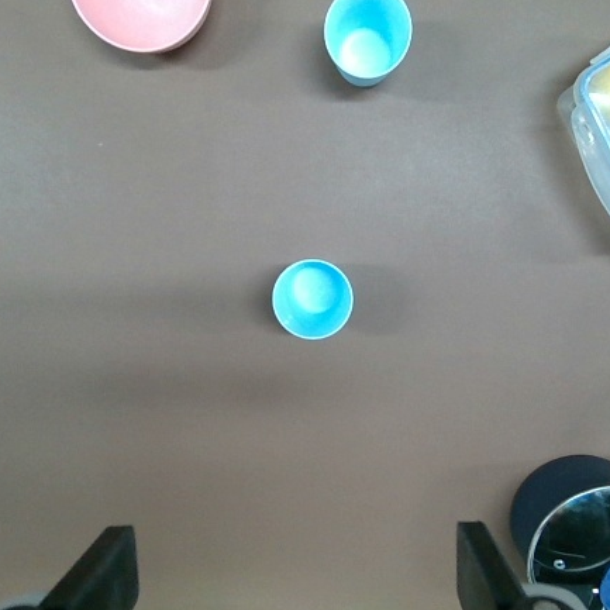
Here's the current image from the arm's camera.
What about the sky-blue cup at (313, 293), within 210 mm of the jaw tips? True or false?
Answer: False
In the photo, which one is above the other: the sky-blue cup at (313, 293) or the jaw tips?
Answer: The sky-blue cup at (313, 293)
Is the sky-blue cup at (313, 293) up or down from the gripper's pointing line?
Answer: Up
